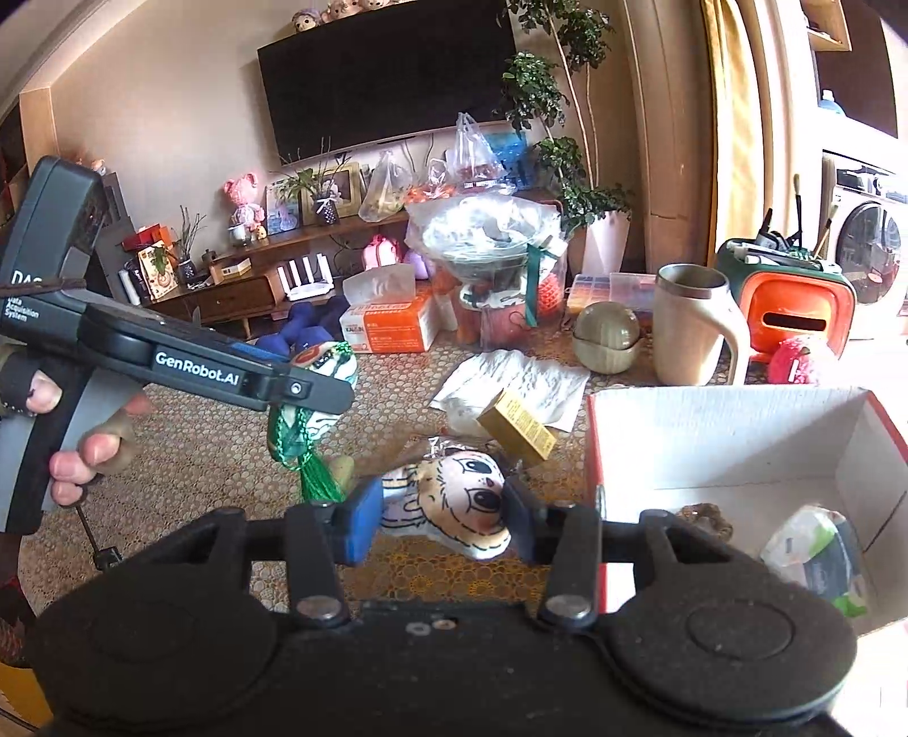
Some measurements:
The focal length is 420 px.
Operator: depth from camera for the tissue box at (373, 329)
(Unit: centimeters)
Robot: about 61.8 cm
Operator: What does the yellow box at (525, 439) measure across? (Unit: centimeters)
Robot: about 3.9 cm
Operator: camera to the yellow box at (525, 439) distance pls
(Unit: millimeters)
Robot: about 375 mm
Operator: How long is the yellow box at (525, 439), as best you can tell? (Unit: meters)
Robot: about 0.073 m
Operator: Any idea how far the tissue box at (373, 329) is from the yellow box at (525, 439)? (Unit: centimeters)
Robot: about 32.9 cm
